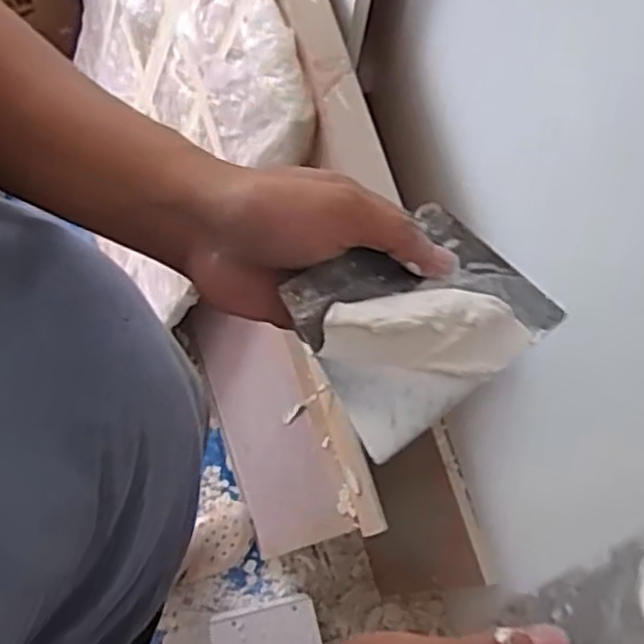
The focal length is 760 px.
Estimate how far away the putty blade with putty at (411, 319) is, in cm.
37.4
